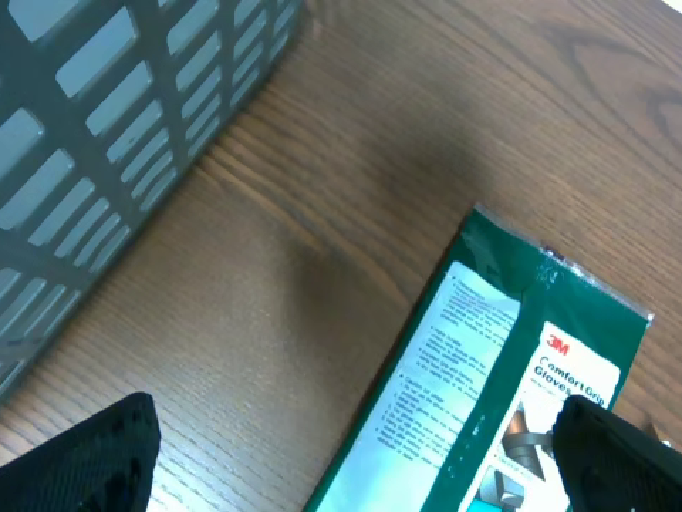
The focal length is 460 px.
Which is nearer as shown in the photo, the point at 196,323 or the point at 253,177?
the point at 196,323

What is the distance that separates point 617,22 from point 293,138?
0.295 meters

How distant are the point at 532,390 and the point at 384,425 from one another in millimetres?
93

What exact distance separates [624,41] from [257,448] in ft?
1.357

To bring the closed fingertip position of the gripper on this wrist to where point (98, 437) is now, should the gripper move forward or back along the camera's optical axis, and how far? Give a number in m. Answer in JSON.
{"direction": "back", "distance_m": 0.020}

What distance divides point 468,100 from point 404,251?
12.7 cm

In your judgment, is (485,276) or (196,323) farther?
(485,276)

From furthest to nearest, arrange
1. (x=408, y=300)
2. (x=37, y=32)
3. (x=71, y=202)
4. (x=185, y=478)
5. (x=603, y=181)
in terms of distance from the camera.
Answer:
(x=603, y=181), (x=408, y=300), (x=185, y=478), (x=71, y=202), (x=37, y=32)

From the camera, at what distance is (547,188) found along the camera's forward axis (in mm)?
325

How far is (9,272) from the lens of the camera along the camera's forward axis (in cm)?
14.5

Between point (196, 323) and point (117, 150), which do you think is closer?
point (117, 150)

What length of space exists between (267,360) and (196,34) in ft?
0.573

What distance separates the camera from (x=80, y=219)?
16.8 cm

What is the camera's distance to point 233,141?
298 mm

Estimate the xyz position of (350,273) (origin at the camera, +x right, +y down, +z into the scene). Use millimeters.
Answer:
(6, 11, 288)

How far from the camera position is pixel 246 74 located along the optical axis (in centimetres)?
23.6

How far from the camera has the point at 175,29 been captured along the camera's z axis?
14.5 centimetres

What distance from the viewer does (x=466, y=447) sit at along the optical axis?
256mm

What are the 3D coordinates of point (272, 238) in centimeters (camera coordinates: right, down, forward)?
(-4.2, -1.1, 28.6)

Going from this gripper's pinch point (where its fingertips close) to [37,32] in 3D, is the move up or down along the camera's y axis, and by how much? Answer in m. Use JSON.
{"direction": "up", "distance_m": 0.082}

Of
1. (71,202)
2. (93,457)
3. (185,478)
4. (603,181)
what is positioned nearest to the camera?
(93,457)

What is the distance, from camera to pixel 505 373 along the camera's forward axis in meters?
0.271

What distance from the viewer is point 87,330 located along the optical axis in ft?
0.846

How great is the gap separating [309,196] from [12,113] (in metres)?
0.197

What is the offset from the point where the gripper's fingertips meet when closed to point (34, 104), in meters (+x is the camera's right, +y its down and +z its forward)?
(-0.075, -0.070, 0.016)

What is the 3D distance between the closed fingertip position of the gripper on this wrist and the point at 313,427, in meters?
0.181

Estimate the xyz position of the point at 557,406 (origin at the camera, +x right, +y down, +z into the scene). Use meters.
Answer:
(0.130, 0.090, 0.271)
